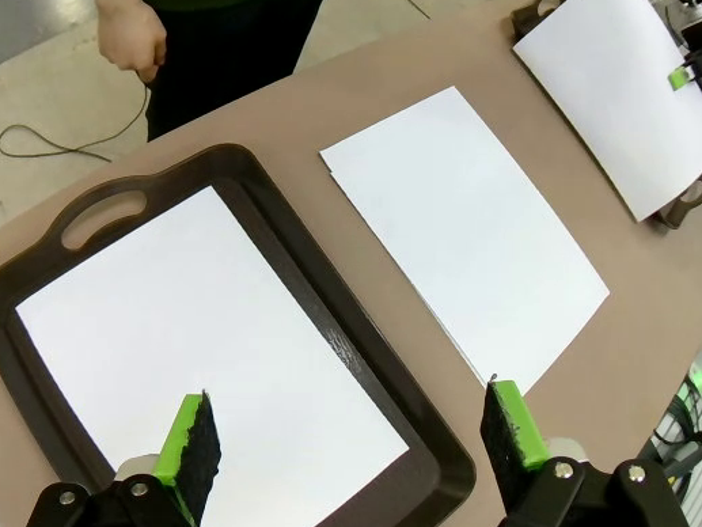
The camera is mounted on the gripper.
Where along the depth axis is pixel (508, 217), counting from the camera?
53.1 centimetres

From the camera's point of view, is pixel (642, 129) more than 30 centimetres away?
Yes

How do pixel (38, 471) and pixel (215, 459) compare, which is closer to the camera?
Pixel (215, 459)

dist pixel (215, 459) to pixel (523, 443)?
9.0 centimetres

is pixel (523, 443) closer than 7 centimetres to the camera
No

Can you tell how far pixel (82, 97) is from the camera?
130.7 centimetres

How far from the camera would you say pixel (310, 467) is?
38.9 centimetres

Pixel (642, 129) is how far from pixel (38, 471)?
77.0 centimetres

